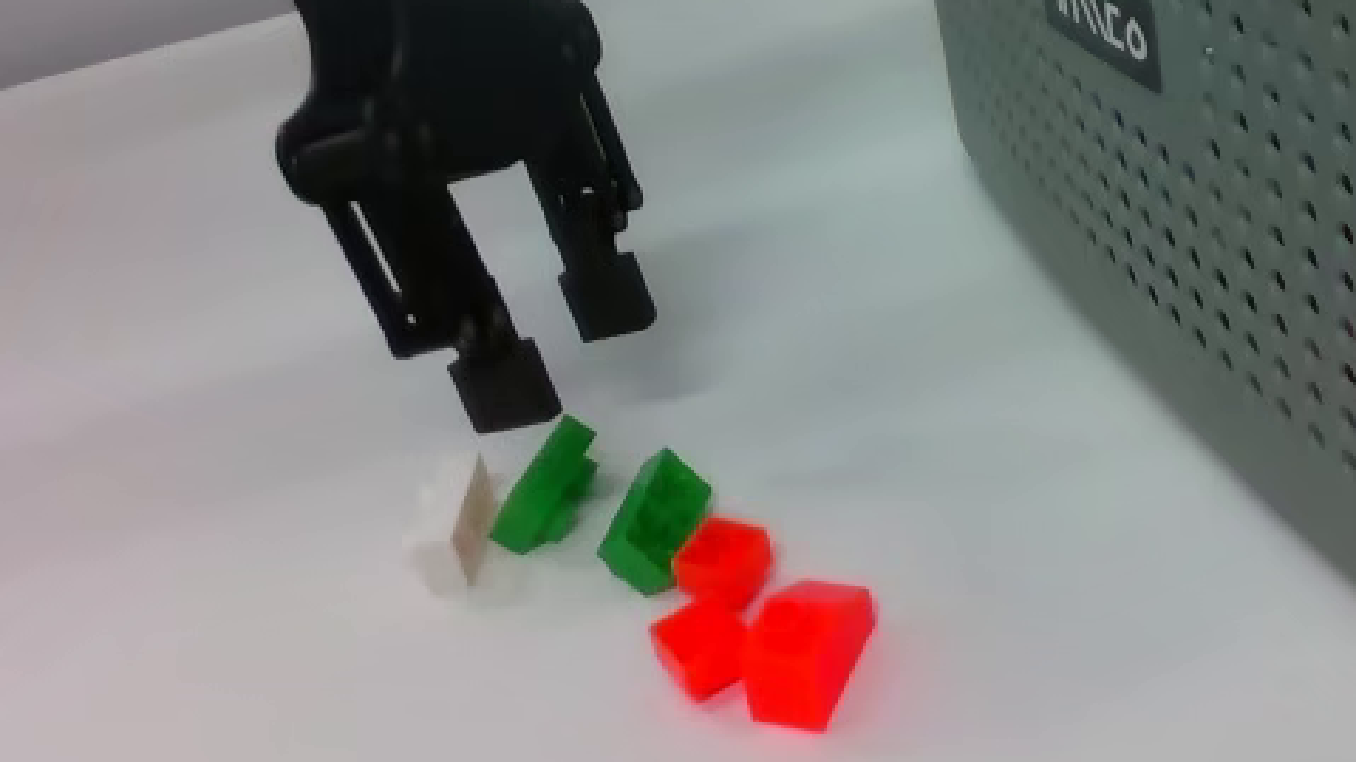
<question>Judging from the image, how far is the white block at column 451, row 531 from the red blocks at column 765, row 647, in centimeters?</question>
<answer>9.1</answer>
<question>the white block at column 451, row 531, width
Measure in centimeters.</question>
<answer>1.8</answer>
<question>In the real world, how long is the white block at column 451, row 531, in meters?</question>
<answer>0.036</answer>
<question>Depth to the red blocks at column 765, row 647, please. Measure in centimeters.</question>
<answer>35.2</answer>
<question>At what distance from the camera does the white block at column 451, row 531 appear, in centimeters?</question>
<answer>39.9</answer>
